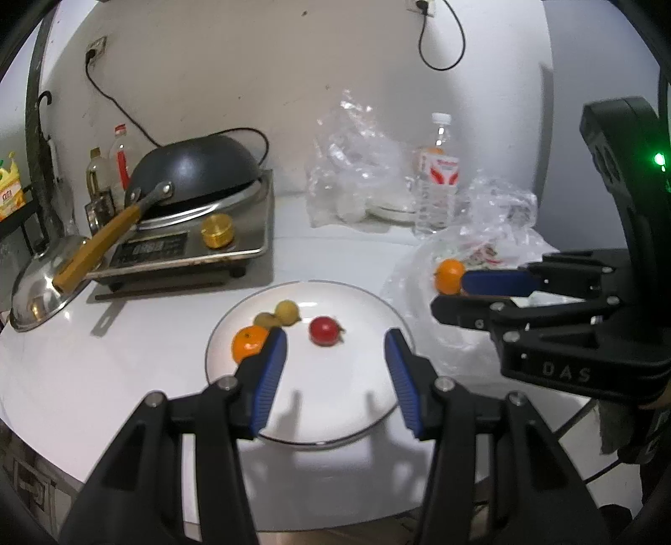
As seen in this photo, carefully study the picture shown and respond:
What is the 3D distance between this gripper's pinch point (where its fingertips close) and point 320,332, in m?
0.097

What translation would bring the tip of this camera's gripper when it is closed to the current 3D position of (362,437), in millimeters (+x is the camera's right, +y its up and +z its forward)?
(22, -91, 33)

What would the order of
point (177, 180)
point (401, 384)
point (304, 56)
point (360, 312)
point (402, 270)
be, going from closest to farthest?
point (401, 384), point (360, 312), point (402, 270), point (177, 180), point (304, 56)

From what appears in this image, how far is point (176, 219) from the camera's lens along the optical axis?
1.026 ft

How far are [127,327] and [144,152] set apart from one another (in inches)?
22.31

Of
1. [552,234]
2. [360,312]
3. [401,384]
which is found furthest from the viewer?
[552,234]

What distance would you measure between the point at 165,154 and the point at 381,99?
0.547 m

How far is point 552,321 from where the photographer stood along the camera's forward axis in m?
0.078

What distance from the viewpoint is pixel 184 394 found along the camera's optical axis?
18.6cm

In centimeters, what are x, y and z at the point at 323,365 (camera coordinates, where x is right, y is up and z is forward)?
(-0.9, -8.4, 21.7)

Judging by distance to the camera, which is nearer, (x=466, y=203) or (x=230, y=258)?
(x=230, y=258)

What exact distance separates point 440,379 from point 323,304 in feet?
0.666

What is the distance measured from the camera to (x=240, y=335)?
0.199 metres

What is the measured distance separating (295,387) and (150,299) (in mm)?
254

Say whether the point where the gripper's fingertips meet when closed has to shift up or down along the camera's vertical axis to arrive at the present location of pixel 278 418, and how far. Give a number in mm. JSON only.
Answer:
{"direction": "down", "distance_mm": 77}

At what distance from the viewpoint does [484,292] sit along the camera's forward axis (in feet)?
0.515

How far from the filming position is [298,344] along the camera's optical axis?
23.7cm

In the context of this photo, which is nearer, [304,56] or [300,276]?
[300,276]

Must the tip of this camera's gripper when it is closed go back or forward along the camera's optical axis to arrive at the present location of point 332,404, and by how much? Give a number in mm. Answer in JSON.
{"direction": "forward", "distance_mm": 53}

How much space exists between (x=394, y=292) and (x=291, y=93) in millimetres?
568

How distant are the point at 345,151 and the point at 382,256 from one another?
0.618ft

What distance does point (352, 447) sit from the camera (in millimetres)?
157

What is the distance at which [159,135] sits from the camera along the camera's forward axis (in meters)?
0.520

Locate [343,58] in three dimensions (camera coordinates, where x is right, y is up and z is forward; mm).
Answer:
(26, 552, 501)

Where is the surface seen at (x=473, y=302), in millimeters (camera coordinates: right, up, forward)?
(75, -17, 123)

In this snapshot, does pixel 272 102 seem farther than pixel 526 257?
Yes

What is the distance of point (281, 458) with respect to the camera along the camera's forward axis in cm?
14.8
